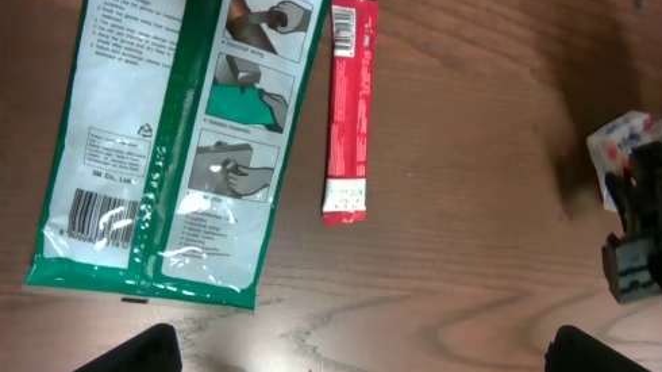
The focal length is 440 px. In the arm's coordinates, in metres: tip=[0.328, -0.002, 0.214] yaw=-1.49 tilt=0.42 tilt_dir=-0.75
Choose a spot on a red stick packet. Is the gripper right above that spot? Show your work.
Red stick packet: at (354, 8)
Going straight down, the gripper lands at: (259, 190)
Gap right in the picture: about 0.066 m
Gap up in the picture: about 0.120 m
Picture right, in the arm's axes = (cos(yaw), sin(yaw)) = (cos(-1.49), sin(-1.49)) = (0.081, -0.997)
Picture up, in the arm's axes = (-sin(yaw), cos(yaw)) = (0.997, 0.081)
Move = gap right * picture right + gap up * picture up = 0.066 * (0.081, -0.997) + 0.120 * (0.997, 0.081) = (0.125, -0.056) m
Target = tip + move = (0.328, -0.002) + (0.125, -0.056) = (0.453, -0.058) m
Length of the move = sqrt(0.125^2 + (-0.056)^2) = 0.137 m
Lined up (within 0.02 m)? 0.137 >= 0.02, so no
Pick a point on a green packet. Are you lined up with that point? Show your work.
Green packet: at (201, 19)
Going straight down, the gripper lands at: (259, 190)
Gap right in the picture: about -0.031 m
Gap up in the picture: about 0.105 m
Picture right, in the arm's axes = (cos(yaw), sin(yaw)) = (cos(-1.49), sin(-1.49)) = (0.081, -0.997)
Picture up, in the arm's axes = (-sin(yaw), cos(yaw)) = (0.997, 0.081)
Move = gap right * picture right + gap up * picture up = -0.031 * (0.081, -0.997) + 0.105 * (0.997, 0.081) = (0.102, 0.039) m
Target = tip + move = (0.328, -0.002) + (0.102, 0.039) = (0.430, 0.037) m
Length of the move = sqrt(0.102^2 + 0.039^2) = 0.109 m
Lined up (within 0.02 m)? 0.109 >= 0.02, so no
